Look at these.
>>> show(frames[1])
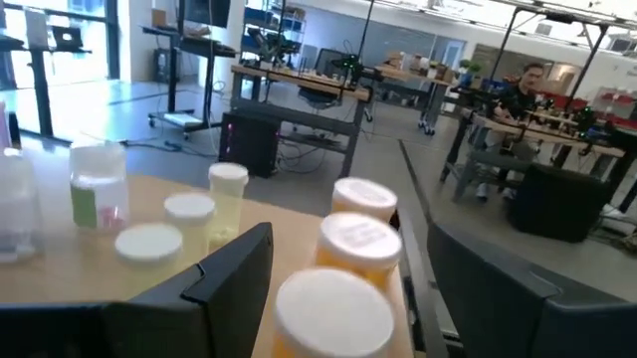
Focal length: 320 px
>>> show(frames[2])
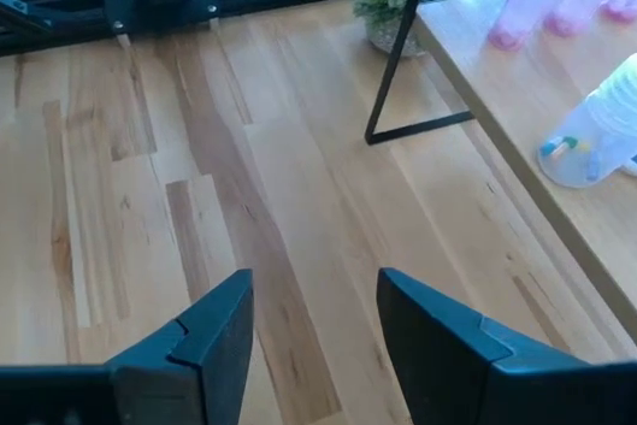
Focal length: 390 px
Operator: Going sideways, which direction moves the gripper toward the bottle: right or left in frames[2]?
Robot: right
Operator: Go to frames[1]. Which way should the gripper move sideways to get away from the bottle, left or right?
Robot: right
